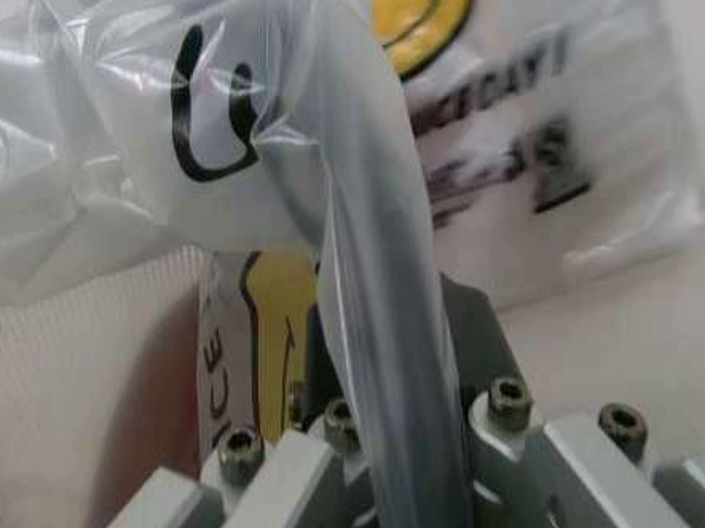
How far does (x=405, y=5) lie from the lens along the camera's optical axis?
13.84 inches

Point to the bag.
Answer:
(366, 259)

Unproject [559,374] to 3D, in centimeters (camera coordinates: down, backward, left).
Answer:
(6.3, -40.1, -15.8)

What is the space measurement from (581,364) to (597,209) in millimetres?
96

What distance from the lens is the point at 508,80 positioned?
0.342m

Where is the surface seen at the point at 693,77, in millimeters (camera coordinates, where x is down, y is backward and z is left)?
(-85, -324, -207)

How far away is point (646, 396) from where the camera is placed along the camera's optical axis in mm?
385

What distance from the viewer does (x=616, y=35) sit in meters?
0.322

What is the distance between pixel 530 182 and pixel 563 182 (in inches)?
0.82

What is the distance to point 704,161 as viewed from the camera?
333 millimetres

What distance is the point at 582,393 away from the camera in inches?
15.72

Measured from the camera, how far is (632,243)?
1.158 feet

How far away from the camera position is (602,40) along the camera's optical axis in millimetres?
324

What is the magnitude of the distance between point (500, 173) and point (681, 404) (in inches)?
7.26

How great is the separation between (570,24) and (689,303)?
6.52 inches
